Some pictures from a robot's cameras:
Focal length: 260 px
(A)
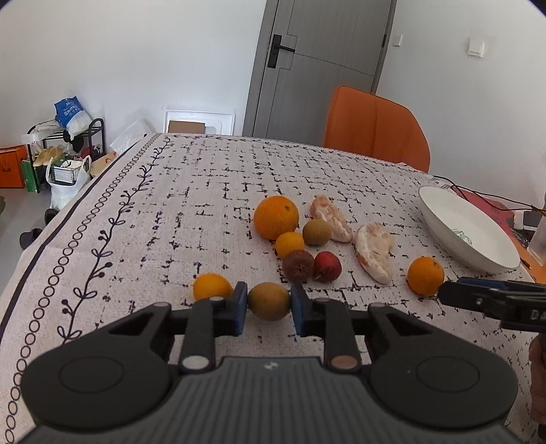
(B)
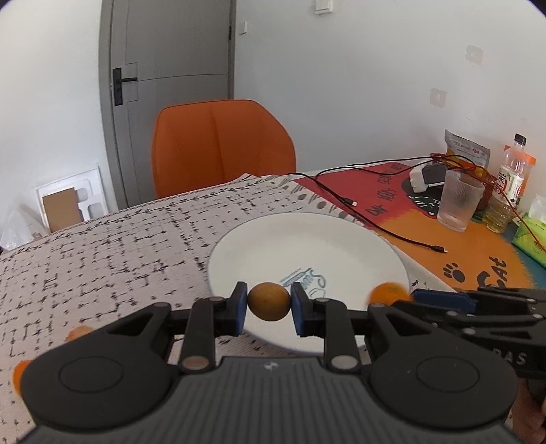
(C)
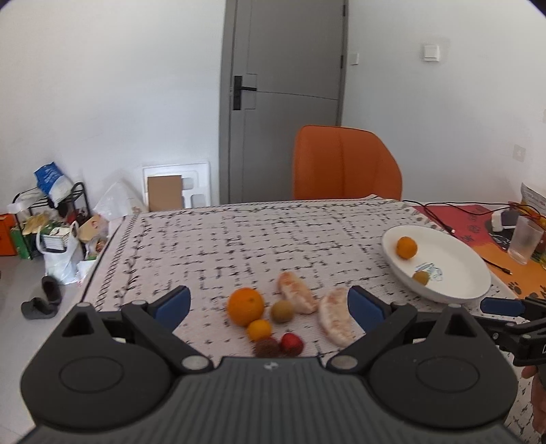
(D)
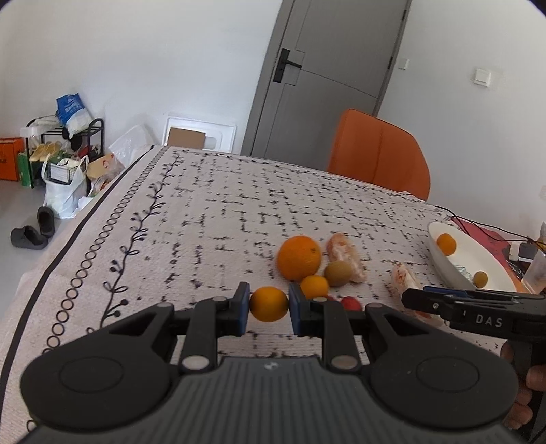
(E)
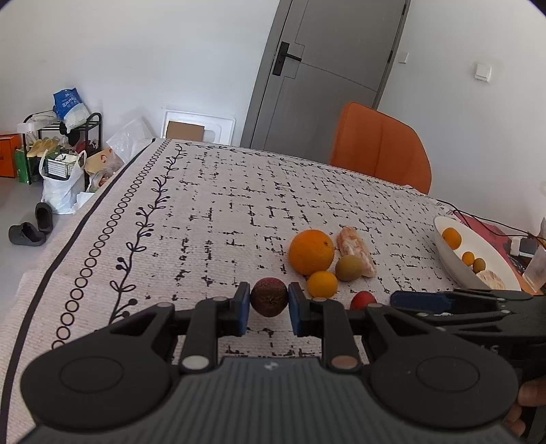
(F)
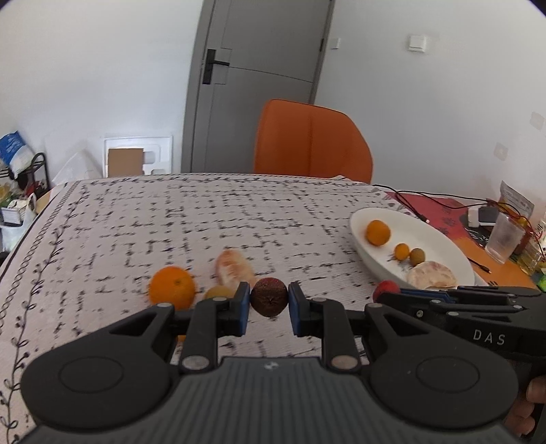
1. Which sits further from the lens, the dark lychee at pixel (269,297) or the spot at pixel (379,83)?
The spot at pixel (379,83)
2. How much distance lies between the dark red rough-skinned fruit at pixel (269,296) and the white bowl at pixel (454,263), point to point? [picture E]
27.7 centimeters
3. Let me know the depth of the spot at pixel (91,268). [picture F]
21.5 centimeters
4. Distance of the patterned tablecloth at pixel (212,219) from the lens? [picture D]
27.6 centimeters
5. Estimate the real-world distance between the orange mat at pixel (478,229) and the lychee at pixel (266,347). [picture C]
68.2 centimeters
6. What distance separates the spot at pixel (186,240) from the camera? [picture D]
23.1 centimeters
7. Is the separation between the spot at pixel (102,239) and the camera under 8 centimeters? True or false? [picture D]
False
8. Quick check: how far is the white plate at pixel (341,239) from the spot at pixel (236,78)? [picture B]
158.8 centimeters
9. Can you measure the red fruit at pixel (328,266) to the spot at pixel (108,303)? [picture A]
16.7 centimeters
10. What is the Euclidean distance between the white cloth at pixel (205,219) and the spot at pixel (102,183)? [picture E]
148.6 centimeters
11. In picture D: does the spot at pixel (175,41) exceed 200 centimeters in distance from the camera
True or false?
False
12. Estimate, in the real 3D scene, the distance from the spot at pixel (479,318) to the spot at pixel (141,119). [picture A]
186.7 centimeters
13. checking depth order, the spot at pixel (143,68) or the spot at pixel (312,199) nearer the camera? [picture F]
The spot at pixel (312,199)
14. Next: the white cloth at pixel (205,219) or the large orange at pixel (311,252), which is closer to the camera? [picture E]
The large orange
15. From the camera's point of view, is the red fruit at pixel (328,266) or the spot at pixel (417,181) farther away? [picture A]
The spot at pixel (417,181)
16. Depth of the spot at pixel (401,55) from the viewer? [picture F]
91.5 centimeters
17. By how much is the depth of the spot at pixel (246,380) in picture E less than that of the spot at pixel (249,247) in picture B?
24.2 centimeters
